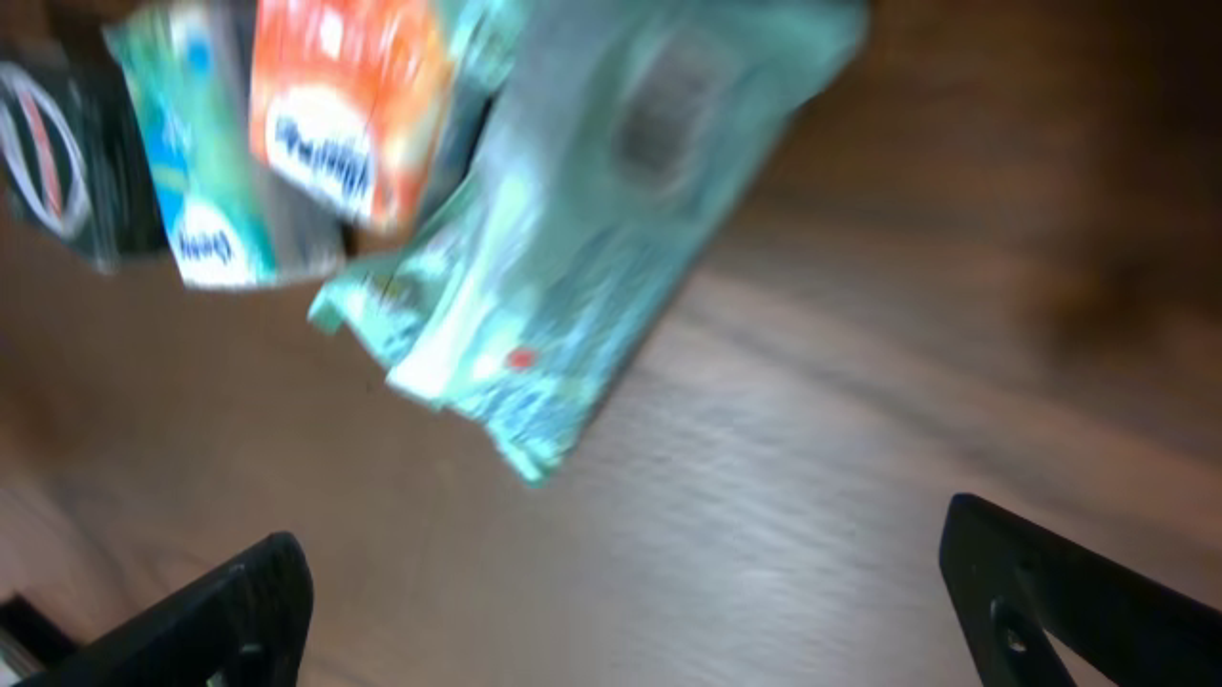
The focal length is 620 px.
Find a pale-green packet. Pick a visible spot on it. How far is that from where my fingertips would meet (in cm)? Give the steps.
Where the fingertips would meet: pixel (604, 568), depth: about 9.5 cm
Pale-green packet: pixel (659, 86), depth: about 10.5 cm
Ahead = object depth - fingertip depth = 10.5 - 9.5 = 1.0 cm
Right of the fingertips: about 0.9 cm
Down from the fingertips: about -7.8 cm
Total distance = sqrt(ahead^2 + right^2 + down^2) = sqrt(1.0^2 + 0.9^2 + (-7.8)^2) = 7.9 cm
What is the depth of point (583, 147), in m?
0.10
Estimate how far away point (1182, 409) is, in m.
0.11
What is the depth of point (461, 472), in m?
0.20
